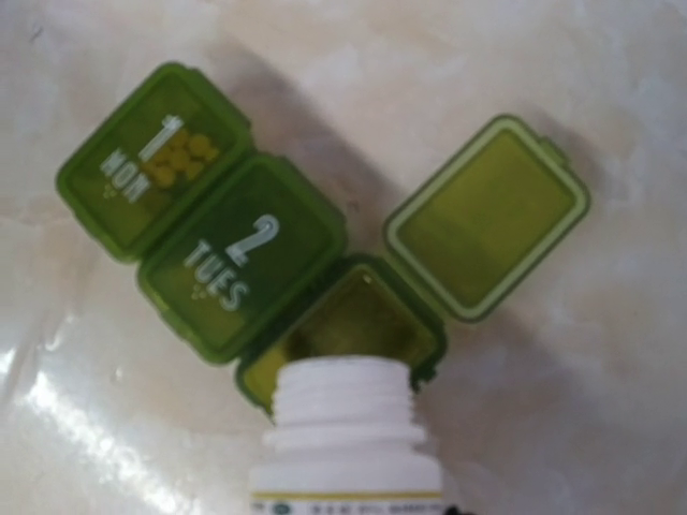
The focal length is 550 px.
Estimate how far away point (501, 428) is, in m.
0.129
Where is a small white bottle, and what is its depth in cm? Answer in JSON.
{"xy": [345, 439], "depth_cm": 8.4}
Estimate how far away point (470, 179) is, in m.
0.115
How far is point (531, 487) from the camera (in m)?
0.127
